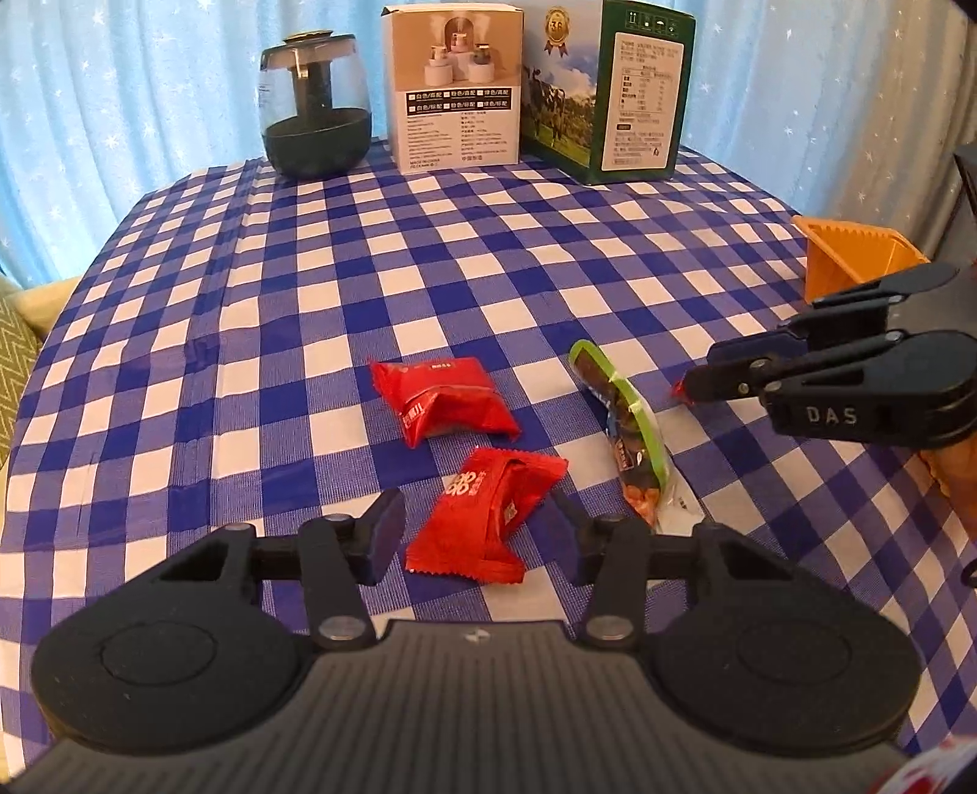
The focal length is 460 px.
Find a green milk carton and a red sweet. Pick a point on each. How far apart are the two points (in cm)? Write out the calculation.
Green milk carton: pixel (605, 70), depth ≈ 34.2 cm
Red sweet: pixel (496, 489), depth ≈ 17.2 cm
Gap across the image ≈ 35.6 cm
Depth gap = 34.2 − 17.2 = 17.0 cm
Straight-line distance = √(gap across the image² + depth gap²) = √(35.6² + 17.0²) = 39.5 cm
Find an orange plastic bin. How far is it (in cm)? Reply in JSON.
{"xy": [846, 249], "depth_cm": 30.2}
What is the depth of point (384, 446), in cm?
21.8
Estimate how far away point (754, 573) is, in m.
0.073
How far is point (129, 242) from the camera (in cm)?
37.6
